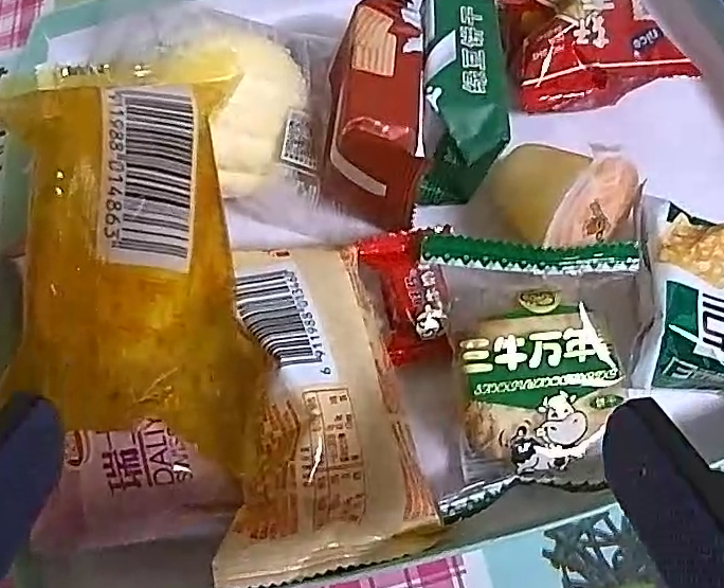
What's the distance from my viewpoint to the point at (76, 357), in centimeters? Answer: 13.8 cm
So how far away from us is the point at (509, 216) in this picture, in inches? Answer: 8.1 in
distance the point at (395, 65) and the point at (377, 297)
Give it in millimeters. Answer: 73 mm
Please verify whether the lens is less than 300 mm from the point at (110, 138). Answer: yes
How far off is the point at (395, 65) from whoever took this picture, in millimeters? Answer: 196 mm
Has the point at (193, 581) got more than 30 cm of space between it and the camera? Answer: no
